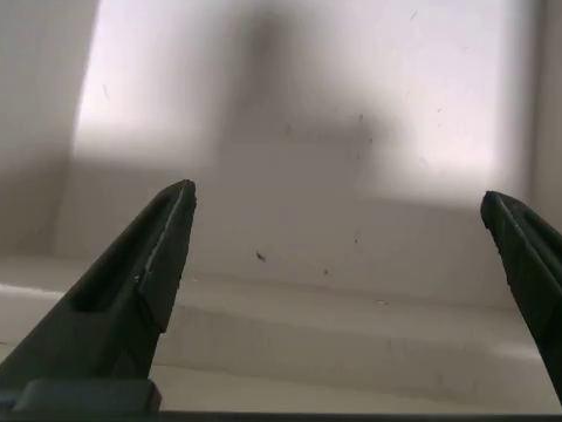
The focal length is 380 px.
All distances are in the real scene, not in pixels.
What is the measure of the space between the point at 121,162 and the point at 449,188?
22.7 cm

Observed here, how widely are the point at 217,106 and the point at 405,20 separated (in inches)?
5.67

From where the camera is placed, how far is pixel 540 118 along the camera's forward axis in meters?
0.240

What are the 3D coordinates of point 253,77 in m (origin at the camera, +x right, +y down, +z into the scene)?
(-0.019, -0.093, 0.271)

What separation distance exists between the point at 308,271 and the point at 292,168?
0.072m

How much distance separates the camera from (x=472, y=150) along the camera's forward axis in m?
0.256

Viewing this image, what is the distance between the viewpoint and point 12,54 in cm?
21.8

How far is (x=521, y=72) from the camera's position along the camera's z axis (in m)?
0.242

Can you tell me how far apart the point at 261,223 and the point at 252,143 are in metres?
0.056

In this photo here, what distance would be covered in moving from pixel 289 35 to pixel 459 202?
0.550 feet

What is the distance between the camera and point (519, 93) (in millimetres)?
243

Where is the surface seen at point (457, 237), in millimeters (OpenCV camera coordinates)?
(123, 18, 257)

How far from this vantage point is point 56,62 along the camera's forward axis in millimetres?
250

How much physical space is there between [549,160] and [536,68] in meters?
0.063

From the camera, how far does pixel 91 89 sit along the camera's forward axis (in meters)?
0.274

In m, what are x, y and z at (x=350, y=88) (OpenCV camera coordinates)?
(0.049, -0.086, 0.267)

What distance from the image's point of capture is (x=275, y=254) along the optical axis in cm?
26.4

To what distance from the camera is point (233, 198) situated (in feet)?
0.880
